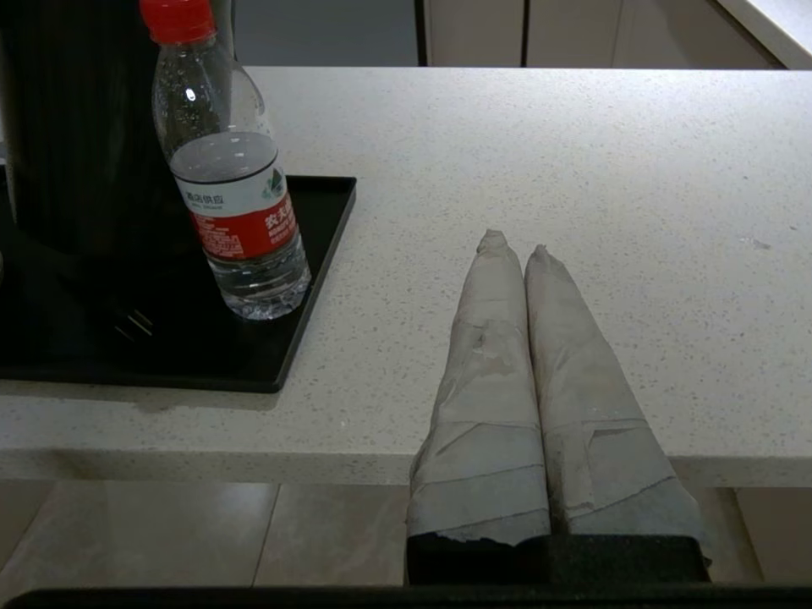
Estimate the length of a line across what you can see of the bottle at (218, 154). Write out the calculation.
Real size ≈ 6.2 cm
Edge pixels: (171, 170), (274, 137)
Size in pixels = sqrt((274 - 171)^2 + (170 - 137)^2) = 108 px
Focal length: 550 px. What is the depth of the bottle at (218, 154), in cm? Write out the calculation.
Depth = focal length * real size / size in pixels = 550 * 6.2 / 108 = 31.6 cm
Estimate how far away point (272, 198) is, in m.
0.346
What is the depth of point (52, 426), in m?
0.337
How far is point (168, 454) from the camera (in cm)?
32.9
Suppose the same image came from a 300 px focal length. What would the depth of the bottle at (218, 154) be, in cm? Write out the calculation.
Depth = focal length * real size / size in pixels = 300 * 6.2 / 108 = 17.2 cm
